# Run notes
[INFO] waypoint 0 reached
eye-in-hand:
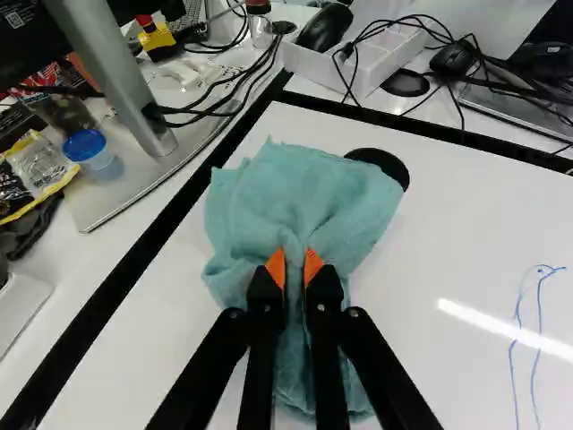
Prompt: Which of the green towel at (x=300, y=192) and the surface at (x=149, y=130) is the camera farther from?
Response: The surface at (x=149, y=130)

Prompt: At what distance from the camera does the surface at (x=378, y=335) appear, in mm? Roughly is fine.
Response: About 110 millimetres

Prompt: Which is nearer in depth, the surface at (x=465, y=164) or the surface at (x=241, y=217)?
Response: The surface at (x=241, y=217)

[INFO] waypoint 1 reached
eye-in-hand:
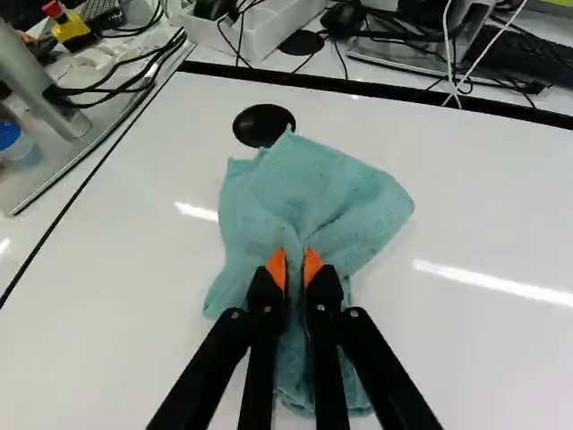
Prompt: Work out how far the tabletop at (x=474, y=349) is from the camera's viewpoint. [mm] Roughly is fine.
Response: About 180 millimetres

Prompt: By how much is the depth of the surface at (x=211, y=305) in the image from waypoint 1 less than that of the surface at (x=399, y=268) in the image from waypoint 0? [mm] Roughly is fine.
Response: 34 millimetres

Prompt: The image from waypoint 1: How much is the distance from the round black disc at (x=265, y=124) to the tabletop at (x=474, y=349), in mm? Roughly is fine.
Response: About 340 millimetres

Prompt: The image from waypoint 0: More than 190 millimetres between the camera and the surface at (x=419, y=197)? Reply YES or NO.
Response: YES

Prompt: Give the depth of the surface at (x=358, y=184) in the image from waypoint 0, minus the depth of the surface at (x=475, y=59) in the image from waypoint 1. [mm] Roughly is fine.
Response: -93 millimetres

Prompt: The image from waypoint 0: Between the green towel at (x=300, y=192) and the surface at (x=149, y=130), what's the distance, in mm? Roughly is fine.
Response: About 244 millimetres

